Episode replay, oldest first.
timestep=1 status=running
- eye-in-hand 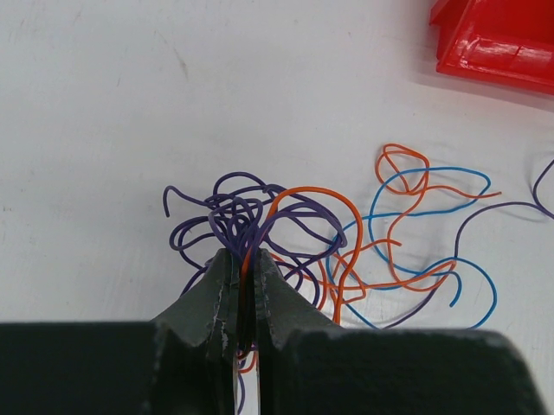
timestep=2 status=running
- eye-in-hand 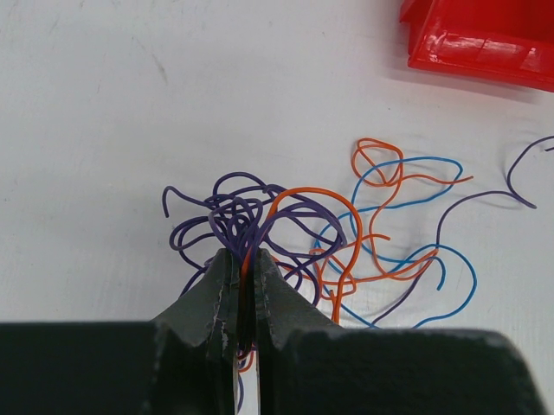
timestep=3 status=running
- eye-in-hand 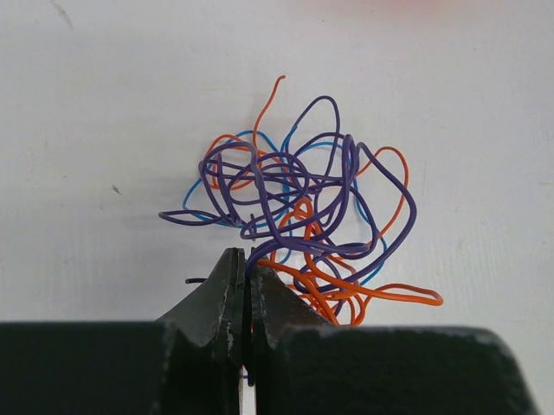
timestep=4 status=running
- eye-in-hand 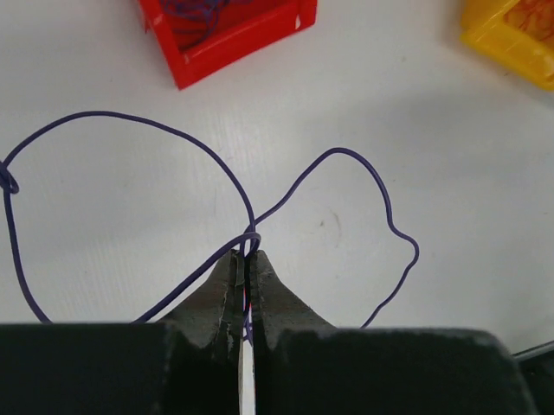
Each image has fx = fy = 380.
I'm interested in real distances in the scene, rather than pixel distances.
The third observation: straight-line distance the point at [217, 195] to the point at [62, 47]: 5.4 inches
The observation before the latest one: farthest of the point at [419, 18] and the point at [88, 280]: The point at [419, 18]
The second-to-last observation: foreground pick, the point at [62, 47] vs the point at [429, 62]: The point at [62, 47]
